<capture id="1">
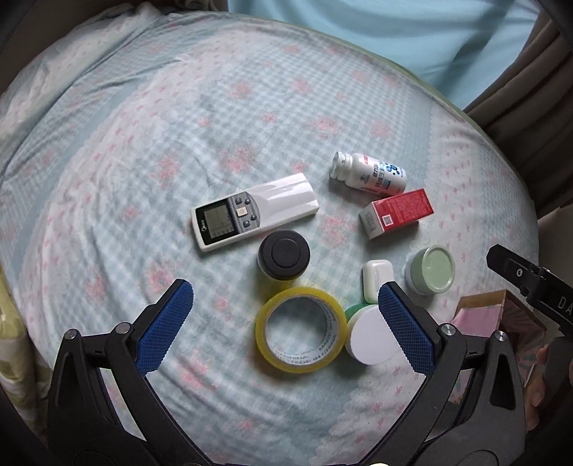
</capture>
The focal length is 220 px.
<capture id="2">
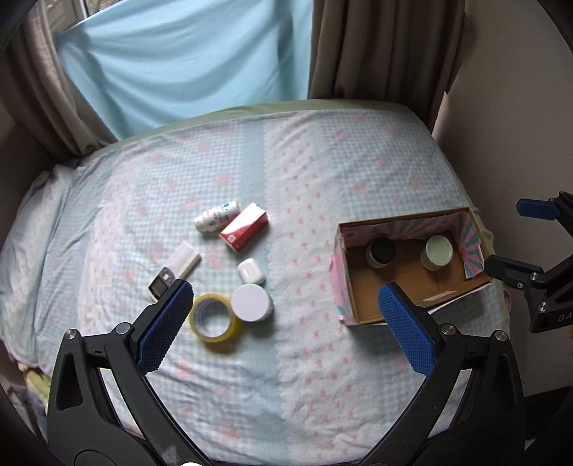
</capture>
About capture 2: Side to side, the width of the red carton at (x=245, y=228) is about 5.4 cm.
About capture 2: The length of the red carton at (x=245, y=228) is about 10.6 cm.
